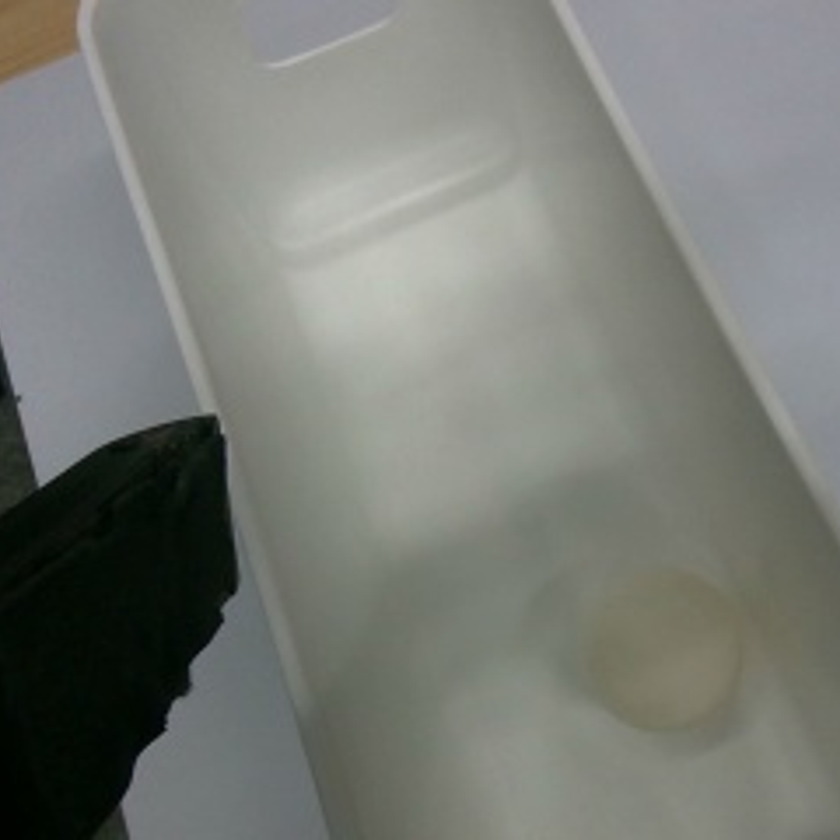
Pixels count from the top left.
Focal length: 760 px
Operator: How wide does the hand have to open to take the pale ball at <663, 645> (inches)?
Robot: 1.8 in
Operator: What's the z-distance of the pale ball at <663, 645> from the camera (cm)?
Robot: 21.0 cm
